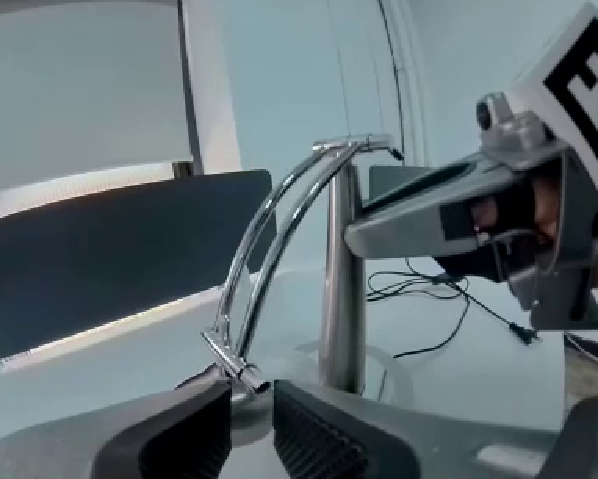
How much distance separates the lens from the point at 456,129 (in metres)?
1.287

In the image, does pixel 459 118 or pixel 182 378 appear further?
pixel 459 118

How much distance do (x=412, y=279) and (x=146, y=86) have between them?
0.887m

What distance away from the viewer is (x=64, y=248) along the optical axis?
11.03 inches

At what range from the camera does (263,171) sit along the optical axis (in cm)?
54.0

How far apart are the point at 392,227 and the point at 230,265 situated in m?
0.430

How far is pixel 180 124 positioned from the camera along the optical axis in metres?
0.663

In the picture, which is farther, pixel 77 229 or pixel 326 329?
pixel 77 229

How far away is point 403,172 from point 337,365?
0.999 metres

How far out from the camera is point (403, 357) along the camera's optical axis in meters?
0.274

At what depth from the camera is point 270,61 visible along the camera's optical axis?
623mm

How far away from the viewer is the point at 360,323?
0.573 ft

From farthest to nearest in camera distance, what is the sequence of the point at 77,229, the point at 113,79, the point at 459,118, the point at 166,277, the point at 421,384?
1. the point at 459,118
2. the point at 113,79
3. the point at 166,277
4. the point at 77,229
5. the point at 421,384

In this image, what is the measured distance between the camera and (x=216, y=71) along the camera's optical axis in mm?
552

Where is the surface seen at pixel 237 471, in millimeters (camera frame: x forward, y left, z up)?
(140, 46, -198)

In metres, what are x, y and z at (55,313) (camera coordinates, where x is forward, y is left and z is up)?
(0.269, 0.421, -0.121)

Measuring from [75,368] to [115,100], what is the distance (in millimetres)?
685

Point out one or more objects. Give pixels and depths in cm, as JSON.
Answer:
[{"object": "dark partition", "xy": [75, 263], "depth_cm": 29.4}]
